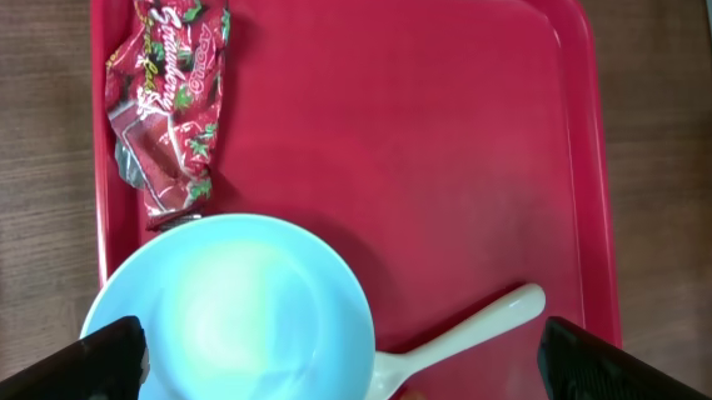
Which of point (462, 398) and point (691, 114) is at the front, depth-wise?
point (462, 398)
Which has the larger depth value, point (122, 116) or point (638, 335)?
point (638, 335)
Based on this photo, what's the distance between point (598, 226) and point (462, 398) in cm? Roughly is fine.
14 centimetres
